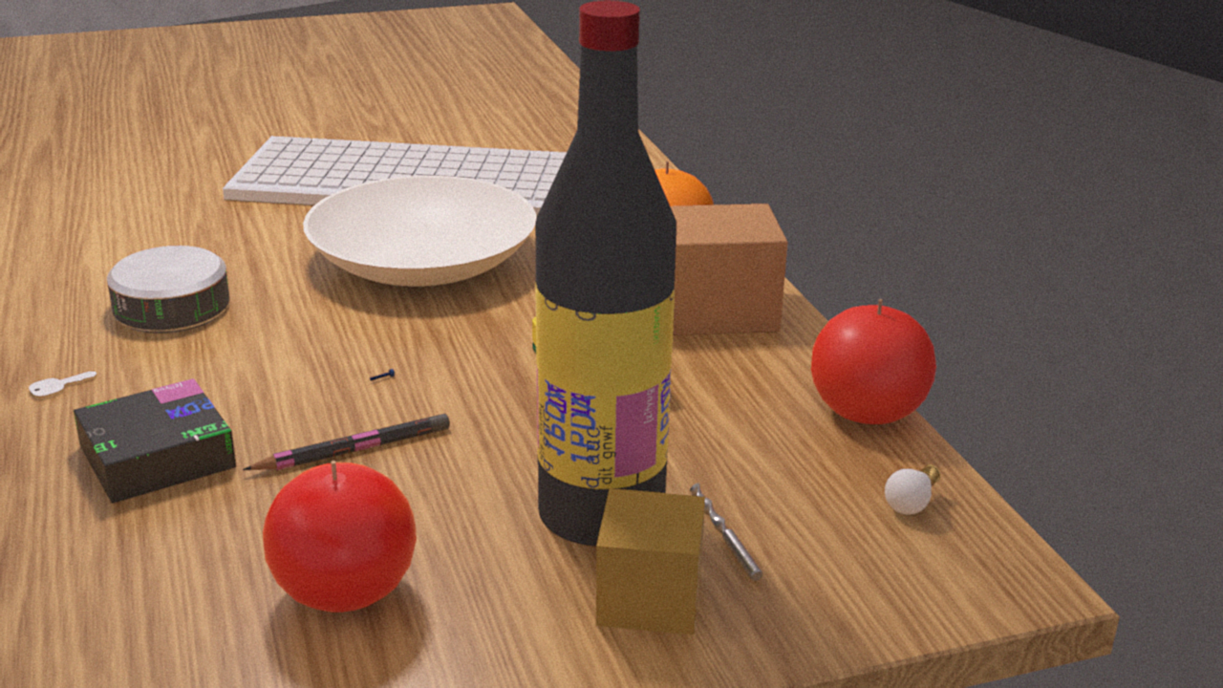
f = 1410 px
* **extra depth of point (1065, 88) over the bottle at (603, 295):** 3152 millimetres
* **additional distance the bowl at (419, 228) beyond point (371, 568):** 464 millimetres
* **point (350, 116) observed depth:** 1446 millimetres
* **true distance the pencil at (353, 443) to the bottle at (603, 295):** 238 millimetres
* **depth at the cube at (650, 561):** 724 millimetres
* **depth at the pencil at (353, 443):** 888 millimetres
